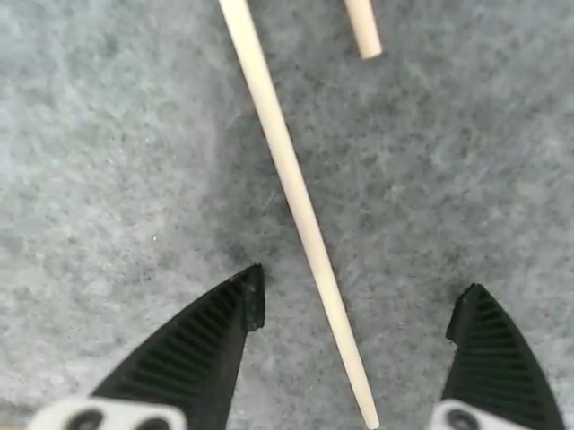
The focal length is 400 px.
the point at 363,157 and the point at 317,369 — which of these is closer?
the point at 363,157

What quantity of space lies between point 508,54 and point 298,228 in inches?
2.63

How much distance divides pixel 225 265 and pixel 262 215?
0.064ft

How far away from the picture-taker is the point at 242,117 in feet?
0.339

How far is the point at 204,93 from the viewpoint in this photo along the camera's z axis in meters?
0.102

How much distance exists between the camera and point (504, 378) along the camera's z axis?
0.085m

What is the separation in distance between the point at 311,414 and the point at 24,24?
0.141 m

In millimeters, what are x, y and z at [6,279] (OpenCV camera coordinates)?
(-89, 20, 125)

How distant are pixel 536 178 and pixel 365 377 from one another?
0.078m

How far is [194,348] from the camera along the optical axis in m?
0.090

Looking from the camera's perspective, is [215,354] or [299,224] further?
[299,224]

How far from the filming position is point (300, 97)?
0.101 meters

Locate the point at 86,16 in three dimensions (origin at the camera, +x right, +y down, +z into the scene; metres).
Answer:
(-0.051, -0.048, 0.098)

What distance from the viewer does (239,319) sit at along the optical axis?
4.03 inches

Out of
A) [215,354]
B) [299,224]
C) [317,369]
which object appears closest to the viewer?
[215,354]

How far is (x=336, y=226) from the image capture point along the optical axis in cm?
11.3

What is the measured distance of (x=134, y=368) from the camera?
0.268 feet

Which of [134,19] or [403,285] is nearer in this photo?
[134,19]

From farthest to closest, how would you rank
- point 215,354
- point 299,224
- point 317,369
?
point 317,369
point 299,224
point 215,354

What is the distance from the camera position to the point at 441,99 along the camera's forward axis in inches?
3.93

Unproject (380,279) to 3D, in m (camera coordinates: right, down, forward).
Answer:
(0.025, 0.019, 0.118)

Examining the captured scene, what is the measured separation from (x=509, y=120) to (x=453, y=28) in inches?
1.05

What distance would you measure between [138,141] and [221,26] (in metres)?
0.037
